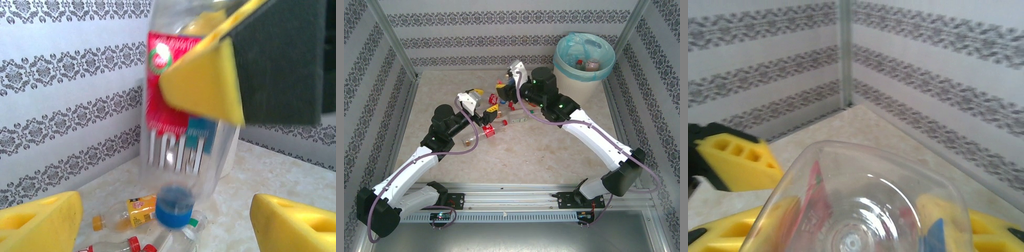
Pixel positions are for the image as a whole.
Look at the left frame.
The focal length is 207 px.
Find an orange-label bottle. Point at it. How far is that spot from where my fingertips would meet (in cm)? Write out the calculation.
Where the fingertips would meet: pixel (166, 203), depth ≈ 9.4 cm
Orange-label bottle: pixel (137, 209), depth ≈ 44.9 cm
Ahead = object depth - fingertip depth = 44.9 - 9.4 = 35.5 cm
Right of the fingertips ≈ -5.9 cm
Down from the fingertips ≈ 14.3 cm
Total distance = sqrt(ahead^2 + right^2 + down^2) = sqrt(35.5^2 + (-5.9)^2 + 14.3^2) = 38.7 cm
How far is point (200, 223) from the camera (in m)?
0.425
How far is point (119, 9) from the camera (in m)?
0.568
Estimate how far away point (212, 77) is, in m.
0.079
